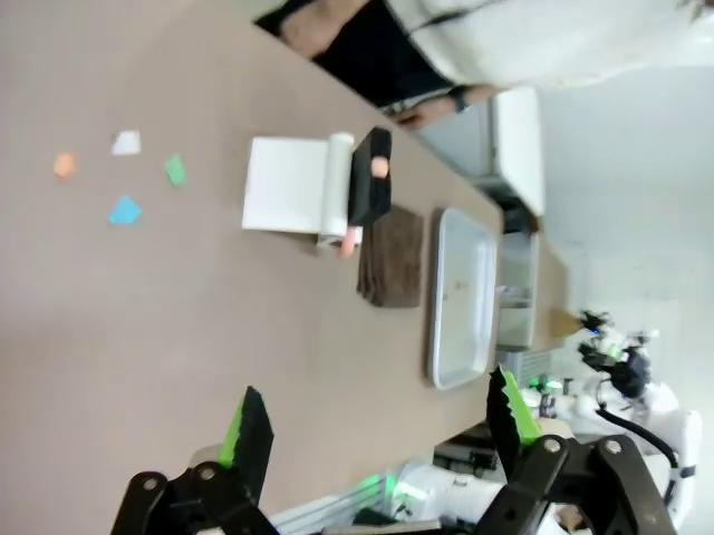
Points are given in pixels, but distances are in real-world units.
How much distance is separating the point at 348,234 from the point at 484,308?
651 mm

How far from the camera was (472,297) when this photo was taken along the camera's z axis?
954 millimetres

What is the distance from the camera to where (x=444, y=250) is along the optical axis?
0.817 meters

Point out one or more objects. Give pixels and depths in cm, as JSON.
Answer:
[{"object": "scraps", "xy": [125, 211], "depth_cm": 30.7}]

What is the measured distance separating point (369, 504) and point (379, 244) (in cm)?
66.1

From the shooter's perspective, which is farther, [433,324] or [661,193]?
[661,193]

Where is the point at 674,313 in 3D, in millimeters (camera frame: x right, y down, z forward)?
(2974, 243, 3075)

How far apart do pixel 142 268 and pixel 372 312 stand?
1.194ft

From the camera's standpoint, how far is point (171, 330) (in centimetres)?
35.1

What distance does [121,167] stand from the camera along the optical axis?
11.75 inches

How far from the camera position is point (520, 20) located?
18.78 inches

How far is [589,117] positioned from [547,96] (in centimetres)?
41.3

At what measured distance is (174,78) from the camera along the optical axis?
32.9cm

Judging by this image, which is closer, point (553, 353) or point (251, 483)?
point (251, 483)

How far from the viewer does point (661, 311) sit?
124.99 inches

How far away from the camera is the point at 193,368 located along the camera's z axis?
1.220ft

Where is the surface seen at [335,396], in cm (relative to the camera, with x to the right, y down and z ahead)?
(-4.2, 15.2, 55.2)

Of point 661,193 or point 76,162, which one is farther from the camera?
point 661,193
